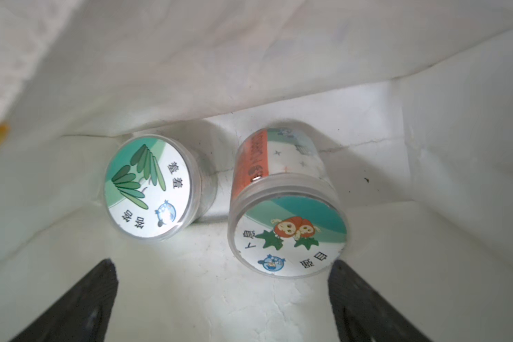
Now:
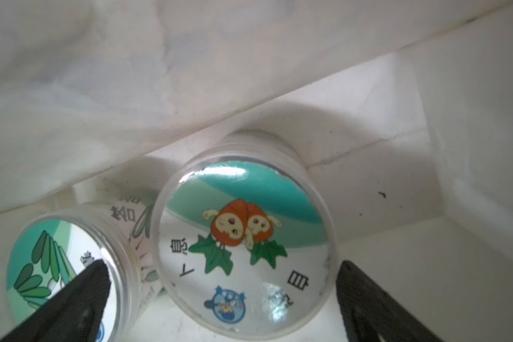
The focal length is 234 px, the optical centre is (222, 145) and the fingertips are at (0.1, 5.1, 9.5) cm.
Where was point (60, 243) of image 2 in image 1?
[154, 154]
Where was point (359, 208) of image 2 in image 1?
[350, 187]
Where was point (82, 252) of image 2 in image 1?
[170, 162]
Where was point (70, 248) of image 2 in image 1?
[161, 158]
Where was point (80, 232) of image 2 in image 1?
[172, 149]
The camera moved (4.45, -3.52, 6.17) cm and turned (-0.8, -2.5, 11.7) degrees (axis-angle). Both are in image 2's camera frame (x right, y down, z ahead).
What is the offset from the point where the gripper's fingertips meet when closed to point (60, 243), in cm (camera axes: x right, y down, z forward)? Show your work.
Match in image 1: (154, 154)
Lens distortion: small
Without the rotation = (154, 154) rotated by (0.8, 2.5, -11.7) degrees = (168, 163)
Parallax in x = 168 − 60 = 108 px
Pixels from centre = 168 − 222 = -54 px
Depth = (focal length × move right − pixels from centre × move ahead) ÷ parallax = (234 × 4.45 − (-54) × 6.17) ÷ 108 = (1041.3 − (-333.18)) ÷ 108 = 1374.48 ÷ 108 = 12.7 cm
Right of the camera ≈ -8.8 cm
Down from the camera ≈ 5.0 cm
From the fingertips = (right, down, depth) − fingertips = (-8.8, 5.0, 12.7) − (0.1, 5.1, 9.5) = (-8.9, -0.1, 3.2) cm
Between the fingers? no
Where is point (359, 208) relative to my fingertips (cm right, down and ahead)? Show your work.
Match in image 1: (350, 187)
Lens distortion: small
Without the rotation = (350, 187) rotated by (0.8, 2.5, -11.7) degrees = (369, 156)
Parallax in y = 156 − 208 = -52 px
Pixels from centre = 156 − 145 = 11 px
Depth = (focal length × move down − pixels from centre × move ahead) ÷ parallax = (234 × (-3.52) − 11 × 6.17) ÷ (-52) = (-823.68 − 67.87) ÷ (-52) = -891.55 ÷ (-52) = 17.1 cm
Right of the camera ≈ 10.0 cm
Down from the camera ≈ 4.3 cm
From the fingertips = (right, down, depth) − fingertips = (10.0, 4.3, 17.1) − (0.1, 5.1, 9.5) = (9.9, -0.8, 7.6) cm
Between the fingers? no
